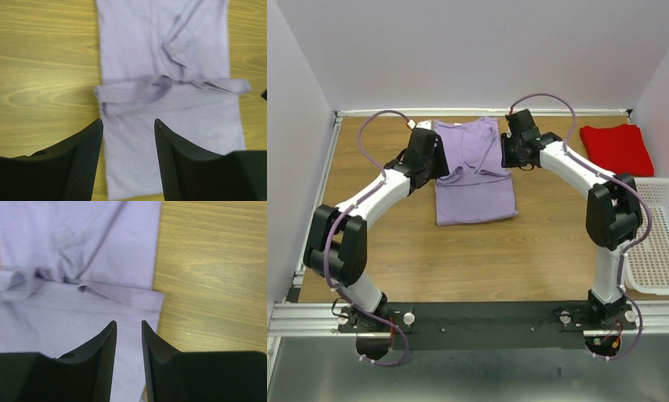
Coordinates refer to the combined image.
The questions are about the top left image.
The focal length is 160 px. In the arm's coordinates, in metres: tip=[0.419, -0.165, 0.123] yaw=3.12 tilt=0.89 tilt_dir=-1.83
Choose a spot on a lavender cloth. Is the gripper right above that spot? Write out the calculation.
Lavender cloth: pixel (167, 50)
Spot straight below the gripper: (112, 111)
Offset right in the image ≈ 0.092 m
Offset up in the image ≈ 0.099 m
Image right, in the arm's axes = (cos(yaw), sin(yaw)) = (cos(3.12), sin(3.12)) = (-1.000, 0.022)
Image up, in the arm's axes = (-sin(yaw), cos(yaw)) = (-0.022, -1.000)
Move = offset right × image right + offset up × image up = 0.092 × (-1.000, 0.022) + 0.099 × (-0.022, -1.000) = (-0.094, -0.097) m
Goal = tip + move = (0.419, -0.165) + (-0.094, -0.097) = (0.325, -0.262) m
Length of the move = √((-0.094)² + (-0.097)²) = 0.135 m
Lined up (within 0.02 m)? 0.135 ≥ 0.02, so no
